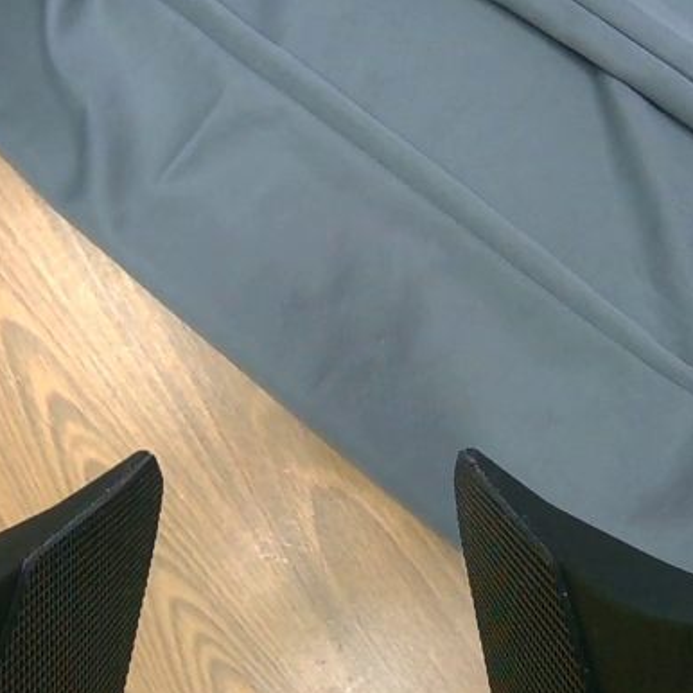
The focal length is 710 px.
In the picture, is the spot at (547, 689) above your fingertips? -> No.
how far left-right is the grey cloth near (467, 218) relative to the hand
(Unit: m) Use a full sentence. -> To be in line with the grey cloth near (467, 218), the fingertips should slide 0.055 m right.
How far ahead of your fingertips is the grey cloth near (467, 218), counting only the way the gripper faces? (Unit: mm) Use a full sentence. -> Moving straight along its axis, the tool tip reaches the level of the grey cloth near (467, 218) after 121 mm.
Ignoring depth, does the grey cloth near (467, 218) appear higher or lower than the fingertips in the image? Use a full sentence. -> In the image, the grey cloth near (467, 218) appears higher than the fingertips.
